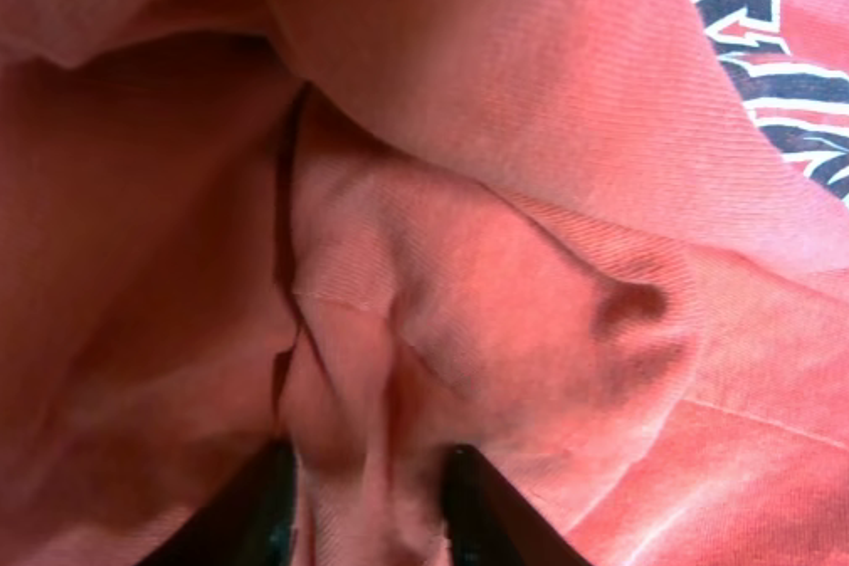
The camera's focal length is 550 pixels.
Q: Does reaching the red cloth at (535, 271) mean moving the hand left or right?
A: right
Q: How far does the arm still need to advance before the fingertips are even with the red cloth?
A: 0.6 cm
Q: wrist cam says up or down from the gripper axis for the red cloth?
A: up
